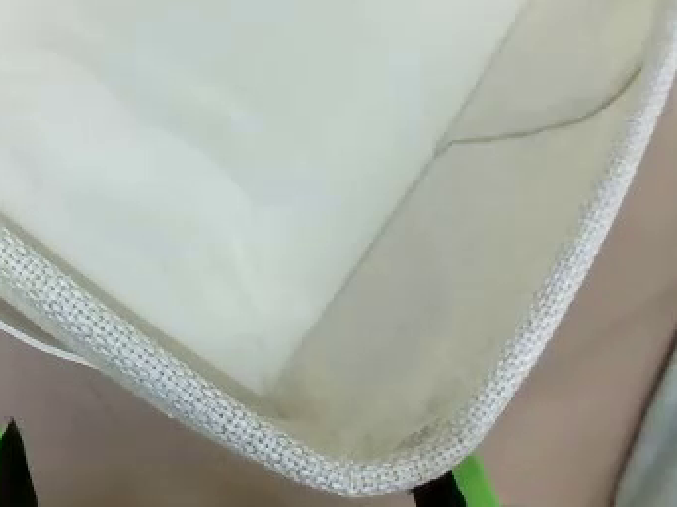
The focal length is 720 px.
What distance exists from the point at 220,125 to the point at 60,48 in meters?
0.07

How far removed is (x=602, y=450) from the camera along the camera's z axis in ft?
0.96

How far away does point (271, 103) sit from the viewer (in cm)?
26.5

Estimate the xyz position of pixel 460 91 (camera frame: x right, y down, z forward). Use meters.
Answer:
(0.052, -0.066, 0.290)

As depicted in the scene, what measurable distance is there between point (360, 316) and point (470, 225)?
4.9cm

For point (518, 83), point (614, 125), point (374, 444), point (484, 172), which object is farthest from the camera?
point (518, 83)

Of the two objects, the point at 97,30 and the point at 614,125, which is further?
the point at 97,30

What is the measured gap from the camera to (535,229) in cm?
16.3

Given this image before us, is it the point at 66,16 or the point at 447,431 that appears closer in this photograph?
the point at 447,431

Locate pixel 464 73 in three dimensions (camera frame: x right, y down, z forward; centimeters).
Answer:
(5.4, -7.4, 29.2)

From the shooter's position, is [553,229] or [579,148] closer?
[553,229]

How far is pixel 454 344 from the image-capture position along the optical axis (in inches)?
6.24

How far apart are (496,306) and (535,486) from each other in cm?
15.9

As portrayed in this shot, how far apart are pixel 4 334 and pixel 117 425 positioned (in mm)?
51

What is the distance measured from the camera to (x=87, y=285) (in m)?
0.24

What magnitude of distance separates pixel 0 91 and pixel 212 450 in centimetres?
15.1

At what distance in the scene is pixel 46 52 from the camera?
242 mm

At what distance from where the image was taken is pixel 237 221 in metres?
0.26

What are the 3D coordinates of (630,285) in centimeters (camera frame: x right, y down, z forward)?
(13.3, 1.5, 30.8)

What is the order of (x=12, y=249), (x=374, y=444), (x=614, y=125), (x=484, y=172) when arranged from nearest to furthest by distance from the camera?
(x=12, y=249)
(x=374, y=444)
(x=614, y=125)
(x=484, y=172)

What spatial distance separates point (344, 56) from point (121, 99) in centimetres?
8.9

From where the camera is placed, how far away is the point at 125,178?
0.805 ft

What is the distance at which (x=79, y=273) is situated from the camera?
237mm
